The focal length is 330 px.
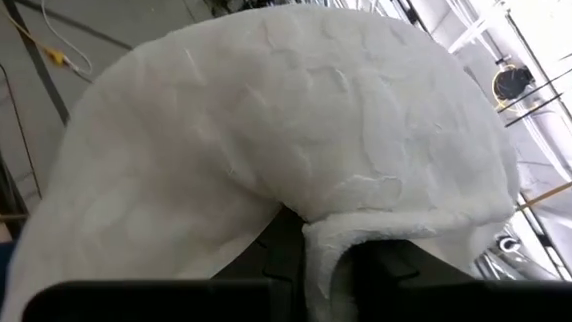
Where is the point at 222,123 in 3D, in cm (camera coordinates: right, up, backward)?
(-1.7, 1.0, -8.8)

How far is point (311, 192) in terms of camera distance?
80 mm

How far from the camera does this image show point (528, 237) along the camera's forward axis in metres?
3.63

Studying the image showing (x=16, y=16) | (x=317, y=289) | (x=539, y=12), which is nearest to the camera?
(x=317, y=289)

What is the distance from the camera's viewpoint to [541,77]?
2.96m

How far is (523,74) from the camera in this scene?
3076 mm

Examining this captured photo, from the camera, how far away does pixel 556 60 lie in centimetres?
278.4

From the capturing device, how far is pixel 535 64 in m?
2.95

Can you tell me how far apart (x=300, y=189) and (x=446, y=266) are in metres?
0.04

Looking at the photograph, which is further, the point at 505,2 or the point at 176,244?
the point at 505,2

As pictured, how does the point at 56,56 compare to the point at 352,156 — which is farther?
the point at 56,56

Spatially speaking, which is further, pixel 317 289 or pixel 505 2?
pixel 505 2

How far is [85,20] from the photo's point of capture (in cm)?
252.5

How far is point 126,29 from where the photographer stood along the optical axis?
9.929 feet

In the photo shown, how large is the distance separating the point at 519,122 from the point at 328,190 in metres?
4.11

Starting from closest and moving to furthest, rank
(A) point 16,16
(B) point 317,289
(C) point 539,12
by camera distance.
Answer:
(B) point 317,289 < (A) point 16,16 < (C) point 539,12

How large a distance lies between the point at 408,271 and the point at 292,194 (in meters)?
0.03

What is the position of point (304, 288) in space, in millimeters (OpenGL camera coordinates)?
(4, -29, -74)

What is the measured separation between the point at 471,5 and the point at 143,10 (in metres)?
3.53

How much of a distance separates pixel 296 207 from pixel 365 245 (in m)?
0.02

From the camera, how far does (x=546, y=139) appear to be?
3184 millimetres

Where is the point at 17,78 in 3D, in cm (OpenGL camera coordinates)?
(-146.3, 44.9, -173.5)

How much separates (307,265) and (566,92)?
12.400 ft
